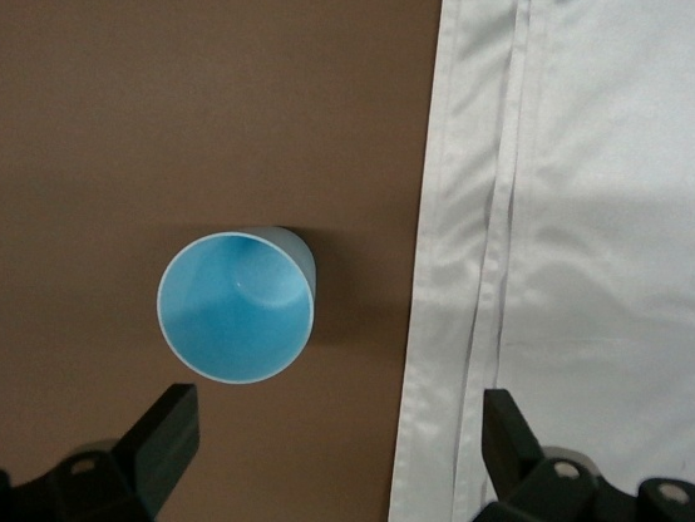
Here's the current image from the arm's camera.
- is the cloth at (x=591, y=259) on the left or right of the robot's hand in this shot?
- Right
- Seen from the wrist camera, is moving the cloth at (x=591, y=259) toward the blue cup a move to the right or to the left?
- Left
